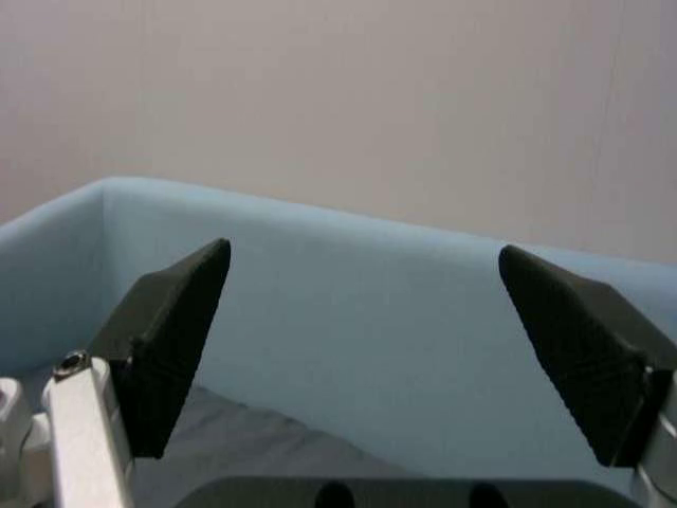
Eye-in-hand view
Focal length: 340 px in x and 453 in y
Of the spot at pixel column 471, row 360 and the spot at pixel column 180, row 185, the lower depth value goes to the spot at pixel column 471, row 360.
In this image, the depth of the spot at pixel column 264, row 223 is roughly 76.7 cm.
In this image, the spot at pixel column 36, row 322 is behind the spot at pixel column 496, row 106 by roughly 12.6 cm.
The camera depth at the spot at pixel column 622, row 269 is 58.2 cm.
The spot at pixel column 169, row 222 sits 84.7 cm from the camera.
